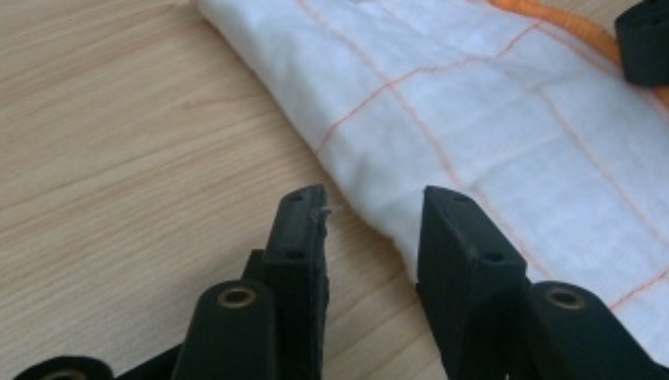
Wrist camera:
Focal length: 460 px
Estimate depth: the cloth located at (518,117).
Close to 168 mm.
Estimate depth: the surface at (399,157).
Close to 144 mm.
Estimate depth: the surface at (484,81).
Close to 176 mm.
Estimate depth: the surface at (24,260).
Close to 137 mm.
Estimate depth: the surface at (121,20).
Close to 201 mm.
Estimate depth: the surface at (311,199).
Close to 97 mm.
